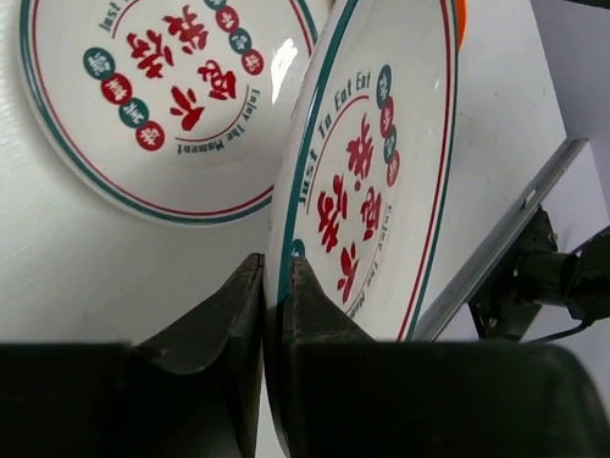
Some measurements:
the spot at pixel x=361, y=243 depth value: 21.6 cm
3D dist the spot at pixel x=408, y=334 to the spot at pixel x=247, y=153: 16.2 cm
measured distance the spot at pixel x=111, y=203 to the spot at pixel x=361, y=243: 15.8 cm
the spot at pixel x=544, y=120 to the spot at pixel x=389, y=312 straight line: 52.0 cm
